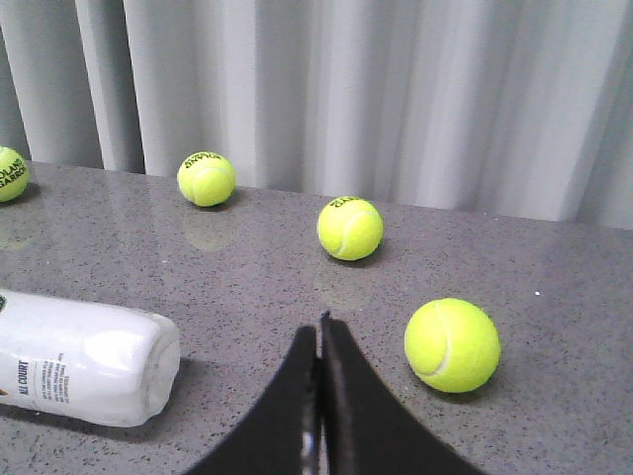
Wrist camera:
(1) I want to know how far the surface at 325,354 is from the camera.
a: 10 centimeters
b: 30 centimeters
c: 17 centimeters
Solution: a
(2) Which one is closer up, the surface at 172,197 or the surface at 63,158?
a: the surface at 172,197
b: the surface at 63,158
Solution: a
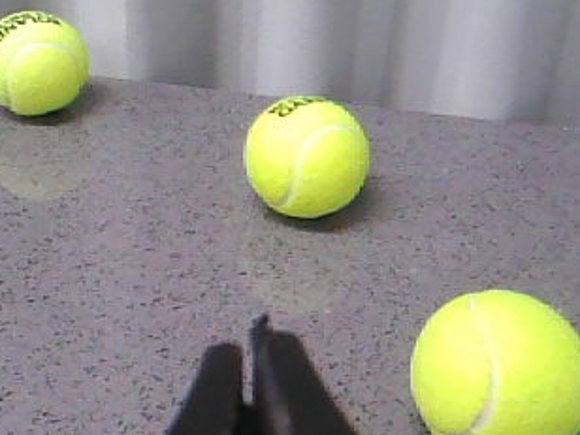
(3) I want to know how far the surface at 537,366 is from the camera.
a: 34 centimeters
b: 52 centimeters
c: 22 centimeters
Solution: a
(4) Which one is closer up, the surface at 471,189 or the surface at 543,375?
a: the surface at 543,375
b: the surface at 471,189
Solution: a
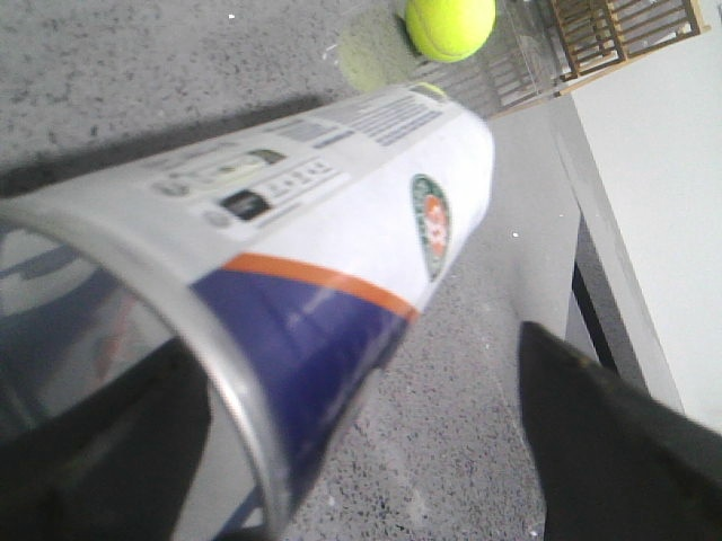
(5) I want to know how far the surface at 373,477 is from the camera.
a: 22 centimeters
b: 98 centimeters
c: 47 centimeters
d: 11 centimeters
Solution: a
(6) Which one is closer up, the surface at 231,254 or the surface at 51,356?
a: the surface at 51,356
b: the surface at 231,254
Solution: b
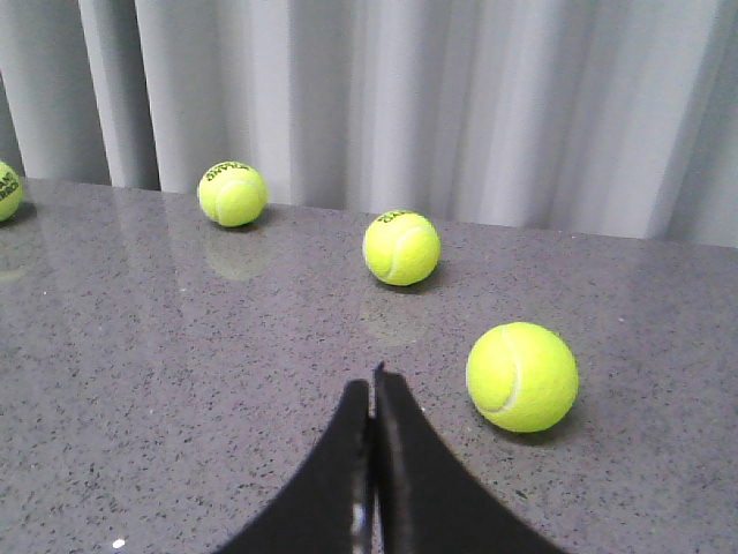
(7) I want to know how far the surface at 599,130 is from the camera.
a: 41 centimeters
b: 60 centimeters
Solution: b
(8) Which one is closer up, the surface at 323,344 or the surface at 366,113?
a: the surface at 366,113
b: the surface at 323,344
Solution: b
